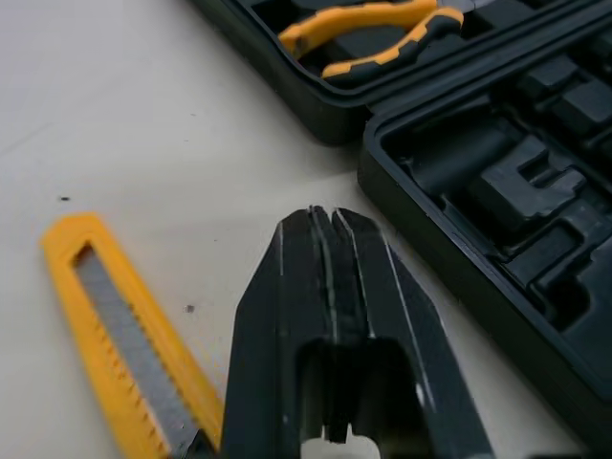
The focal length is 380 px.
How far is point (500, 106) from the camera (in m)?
0.173
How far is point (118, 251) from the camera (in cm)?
14.4
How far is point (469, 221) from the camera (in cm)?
14.0
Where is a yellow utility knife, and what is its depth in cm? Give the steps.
Position in the image: (124, 349)
Opposite edges: (82, 360), (168, 319)
Size in the image = √((168 - 82)² + (360 - 319)²) = 95 px
Physical size ≈ 3.0 cm
Depth = focal length × physical size / size in the image = 380 × 3.0 / 95 = 12.0 cm
